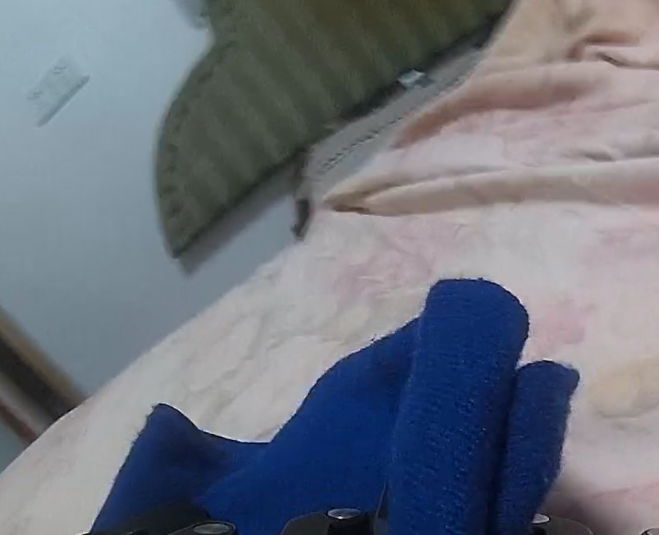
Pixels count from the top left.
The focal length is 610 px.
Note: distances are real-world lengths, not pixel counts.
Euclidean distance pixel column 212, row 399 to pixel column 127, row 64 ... 114.7 cm
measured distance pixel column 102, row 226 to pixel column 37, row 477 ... 88.4 cm
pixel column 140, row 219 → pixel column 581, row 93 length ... 125.9 cm
